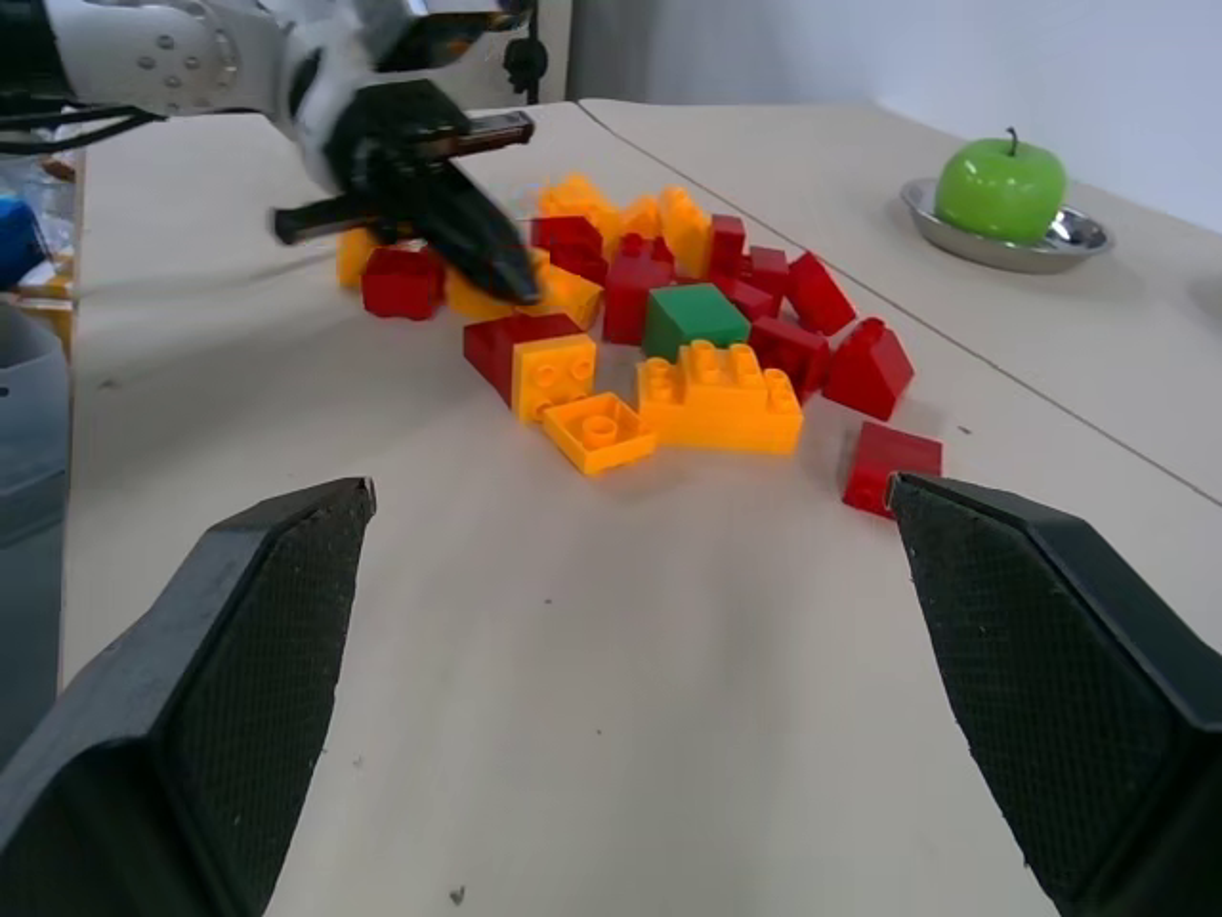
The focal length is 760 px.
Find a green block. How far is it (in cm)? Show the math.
Location: (684, 314)
Endpoints: (646, 331), (734, 306)
Size in the image = sqrt((734 - 646)^2 + (331 - 306)^2) = 91 px
Real size ≈ 3.9 cm
Distance from the camera = focal length * real size / size in the image = 760 * 3.9 / 91 = 32.6 cm
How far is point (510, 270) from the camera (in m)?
0.296
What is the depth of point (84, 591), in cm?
21.0
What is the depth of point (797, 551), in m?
0.258
